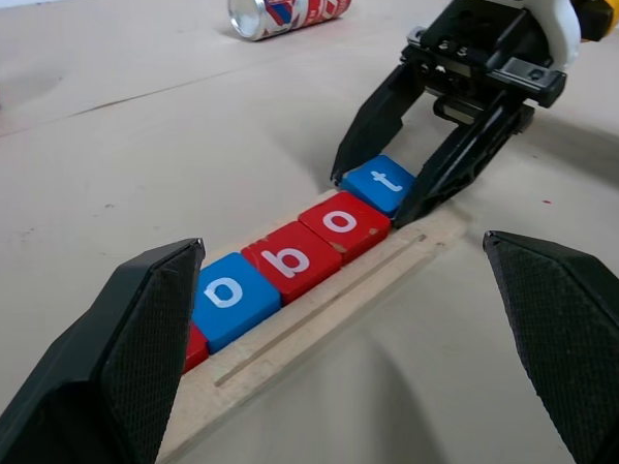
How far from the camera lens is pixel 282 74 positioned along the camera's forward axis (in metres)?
0.325

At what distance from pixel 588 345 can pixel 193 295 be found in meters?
0.080

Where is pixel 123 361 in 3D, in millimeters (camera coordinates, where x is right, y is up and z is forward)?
(-28, -20, 62)

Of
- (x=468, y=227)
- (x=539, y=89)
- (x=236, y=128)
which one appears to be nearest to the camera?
(x=539, y=89)

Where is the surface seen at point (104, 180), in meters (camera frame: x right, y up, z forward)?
(-0.108, 0.027, 0.214)

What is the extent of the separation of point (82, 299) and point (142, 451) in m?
0.105

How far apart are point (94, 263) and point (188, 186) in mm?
62

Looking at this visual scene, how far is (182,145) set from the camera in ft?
0.791

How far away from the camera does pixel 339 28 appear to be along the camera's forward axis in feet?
1.398

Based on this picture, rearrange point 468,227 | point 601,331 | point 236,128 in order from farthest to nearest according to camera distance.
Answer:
point 236,128, point 468,227, point 601,331

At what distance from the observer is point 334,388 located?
13.1cm

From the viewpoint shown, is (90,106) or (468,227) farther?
(90,106)

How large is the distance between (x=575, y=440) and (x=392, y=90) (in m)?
0.173

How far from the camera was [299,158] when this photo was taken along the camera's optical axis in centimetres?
23.3

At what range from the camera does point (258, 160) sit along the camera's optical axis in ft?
0.754

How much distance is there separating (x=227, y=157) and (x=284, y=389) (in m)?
0.143

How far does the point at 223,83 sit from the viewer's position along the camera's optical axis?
31.0 centimetres

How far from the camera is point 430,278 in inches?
6.56

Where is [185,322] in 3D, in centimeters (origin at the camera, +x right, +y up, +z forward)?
(-2.7, -2.0, 9.1)

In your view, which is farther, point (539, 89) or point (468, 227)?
point (468, 227)

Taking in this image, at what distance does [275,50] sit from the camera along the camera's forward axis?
369 mm

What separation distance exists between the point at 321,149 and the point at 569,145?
5.95 inches

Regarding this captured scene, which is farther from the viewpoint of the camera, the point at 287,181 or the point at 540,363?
the point at 287,181
